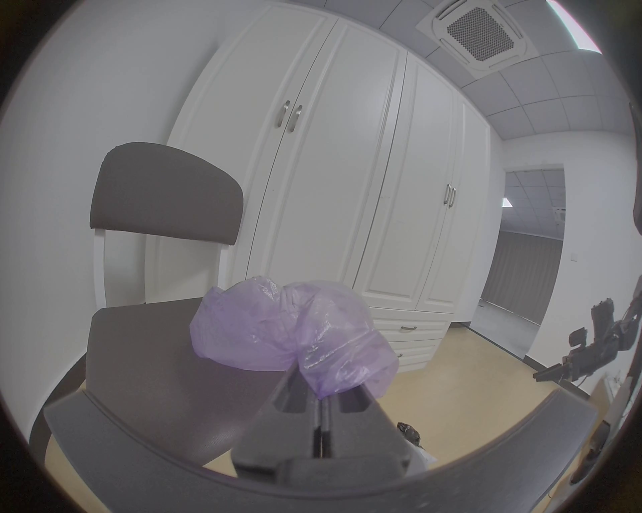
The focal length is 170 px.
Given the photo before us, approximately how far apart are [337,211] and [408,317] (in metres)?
0.634

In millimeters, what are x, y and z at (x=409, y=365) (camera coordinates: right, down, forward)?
(555, 679, 908)

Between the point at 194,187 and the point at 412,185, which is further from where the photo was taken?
the point at 412,185

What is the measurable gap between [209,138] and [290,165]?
29.5 cm

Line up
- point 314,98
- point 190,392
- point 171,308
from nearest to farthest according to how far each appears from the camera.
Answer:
point 190,392
point 171,308
point 314,98

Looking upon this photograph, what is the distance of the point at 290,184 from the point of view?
0.540 meters

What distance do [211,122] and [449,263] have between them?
47.94 inches

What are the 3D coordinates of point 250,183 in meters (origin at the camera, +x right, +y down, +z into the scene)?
(-0.227, -0.237, 0.508)

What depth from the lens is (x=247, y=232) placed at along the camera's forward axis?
53.9 centimetres

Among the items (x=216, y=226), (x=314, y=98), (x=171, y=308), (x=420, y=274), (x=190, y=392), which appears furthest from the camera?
(x=420, y=274)

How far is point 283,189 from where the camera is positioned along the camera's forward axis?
0.537 metres

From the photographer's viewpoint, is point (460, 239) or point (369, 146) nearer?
point (369, 146)

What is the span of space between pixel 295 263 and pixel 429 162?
2.425ft

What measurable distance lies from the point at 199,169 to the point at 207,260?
294 mm

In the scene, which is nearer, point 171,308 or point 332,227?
point 171,308

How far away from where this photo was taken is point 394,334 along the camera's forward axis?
31.19 inches

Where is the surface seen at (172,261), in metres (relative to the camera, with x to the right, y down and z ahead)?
(-0.519, 0.013, 0.490)

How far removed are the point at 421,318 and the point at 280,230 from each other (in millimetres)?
836

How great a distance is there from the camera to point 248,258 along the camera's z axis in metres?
0.557

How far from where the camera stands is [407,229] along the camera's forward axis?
2.250 ft

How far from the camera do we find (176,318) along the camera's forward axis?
0.983 ft

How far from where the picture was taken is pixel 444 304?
857 millimetres

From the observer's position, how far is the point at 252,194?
517 mm
